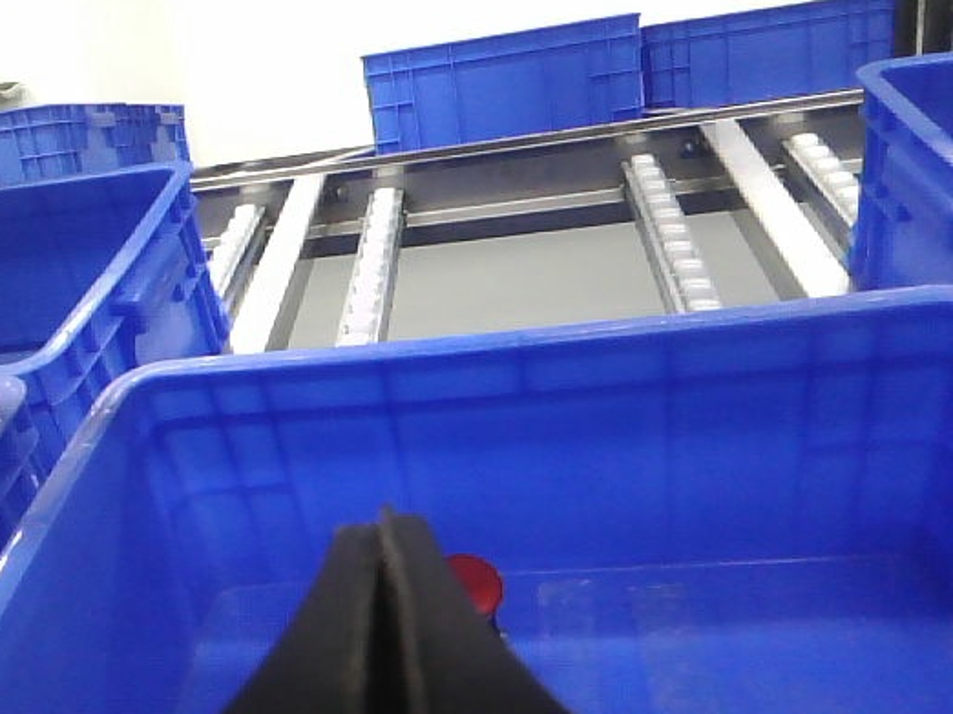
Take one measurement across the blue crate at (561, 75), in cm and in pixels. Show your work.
Actual size ≈ 42.3 cm
Edges: (371, 106), (640, 65)
Apparent size = √((640 − 371)² + (106 − 65)²) = 272 px
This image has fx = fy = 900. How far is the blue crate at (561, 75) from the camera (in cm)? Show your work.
Distance from the camera = focal length × actual size ÷ apparent size = 900 × 42.3 ÷ 272 = 140.0 cm
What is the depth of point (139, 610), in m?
0.46
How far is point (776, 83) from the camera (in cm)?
169.8
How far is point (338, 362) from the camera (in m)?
0.46
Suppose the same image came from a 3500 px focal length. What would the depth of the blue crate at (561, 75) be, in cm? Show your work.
Distance from the camera = focal length × actual size ÷ apparent size = 3500 × 42.3 ÷ 272 = 544.3 cm
